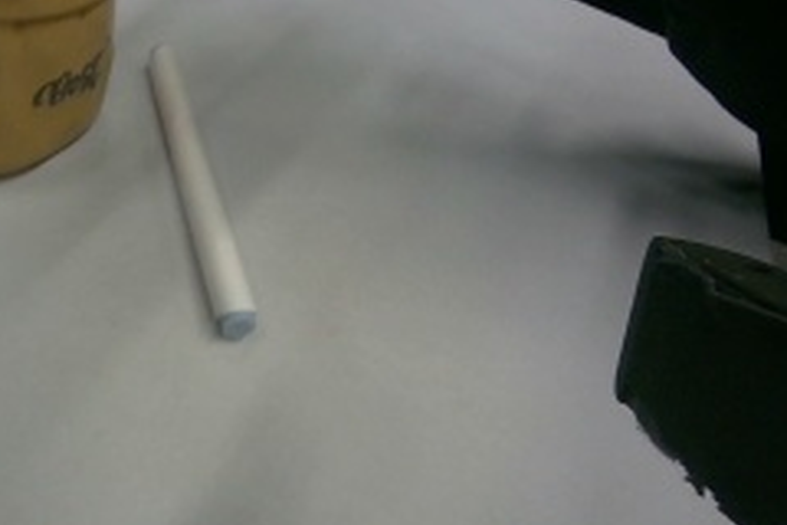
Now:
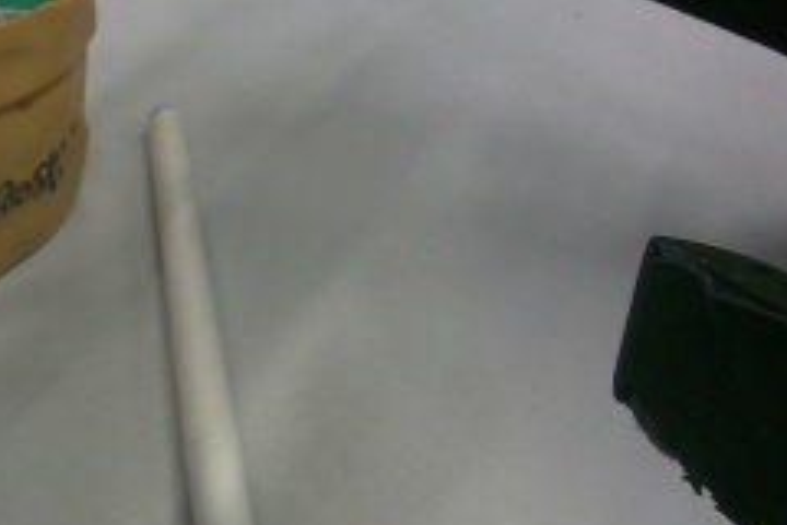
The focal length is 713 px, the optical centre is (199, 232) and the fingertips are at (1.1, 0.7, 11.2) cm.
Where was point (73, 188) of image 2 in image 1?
[101, 96]
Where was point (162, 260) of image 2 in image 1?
[170, 148]
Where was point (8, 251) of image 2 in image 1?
[58, 135]
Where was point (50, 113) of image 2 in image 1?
[96, 24]
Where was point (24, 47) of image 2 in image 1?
out of view
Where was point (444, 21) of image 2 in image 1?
out of view
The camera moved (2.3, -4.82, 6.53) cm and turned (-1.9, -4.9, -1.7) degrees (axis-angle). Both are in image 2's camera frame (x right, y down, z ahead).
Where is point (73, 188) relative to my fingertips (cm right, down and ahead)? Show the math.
Same point in image 1: (101, 96)
Lens distortion: small
With the camera's turn undone = (101, 96) rotated by (1.9, 4.9, 1.7) degrees = (166, 71)
Parallax in y = 71 - 188 = -117 px
Pixels from centre = 71 - 232 = -161 px
Depth = (focal length × move down - pixels from centre × move ahead) / parallax = (713 × (-4.82) - (-161) × 6.53) / (-117) = (-3436.66 - (-1051.33)) / (-117) = -2385.33 / (-117) = 20.4 cm
Right of the camera = (x - centre x) × depth / focal length = (73 - 199) × 20.4 / 713 = -3.6 cm
Down from the camera = (y - centre y) × depth / focal length = (188 - 232) × 20.4 / 713 = -1.3 cm
From the fingertips = (right, down, depth) - fingertips = (-3.6, -1.3, 20.4) - (1.1, 0.7, 11.2) = (-4.7, -2.0, 9.2) cm
Would the fingertips close on that exact spot? no
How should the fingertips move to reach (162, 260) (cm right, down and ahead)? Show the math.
Same point in image 1: (170, 148)
Lens distortion: small
With the camera's turn undone = (170, 148) rotated by (1.9, 4.9, 1.7) degrees = (234, 124)
Parallax in y = 124 - 260 = -136 px
Pixels from centre = 124 - 232 = -108 px
Depth = (focal length × move down - pixels from centre × move ahead) / parallax = (713 × (-4.82) - (-108) × 6.53) / (-136) = (-3436.66 - (-705.24)) / (-136) = -2731.42 / (-136) = 20.1 cm
Right of the camera = (x - centre x) × depth / focal length = (162 - 199) × 20.1 / 713 = -1.0 cm
Down from the camera = (y - centre y) × depth / focal length = (260 - 232) × 20.1 / 713 = 0.8 cm
From the fingertips = (right, down, depth) - fingertips = (-1.0, 0.8, 20.1) - (1.1, 0.7, 11.2) = (-2.1, 0.1, 8.9) cm
Would the fingertips close on that exact spot? no
